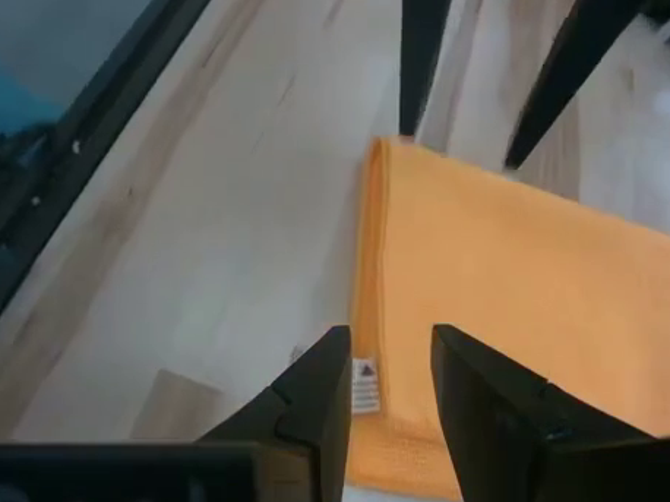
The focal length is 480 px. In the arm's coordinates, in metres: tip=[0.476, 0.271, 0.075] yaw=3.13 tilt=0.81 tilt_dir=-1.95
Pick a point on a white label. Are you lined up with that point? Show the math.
White label: pixel (363, 382)
Going straight down, the gripper lands at: (294, 385)
Gap right in the picture ≈ 0.028 m
Gap up in the picture ≈ 0.002 m
Picture right, in the arm's axes = (cos(yaw), sin(yaw)) = (cos(3.13), sin(3.13)) = (-1.000, 0.012)
Picture up, in the arm's axes = (-sin(yaw), cos(yaw)) = (-0.012, -1.000)
Move = gap right × picture right + gap up × picture up = 0.028 × (-1.000, 0.012) + 0.002 × (-0.012, -1.000) = (-0.028, -0.002) m
Goal = tip + move = (0.476, 0.271) + (-0.028, -0.002) = (0.448, 0.269) m
Length of the move = √((-0.028)² + (-0.002)²) = 0.028 m
Lined up (within 0.02 m)? 0.028 ≥ 0.02, so no
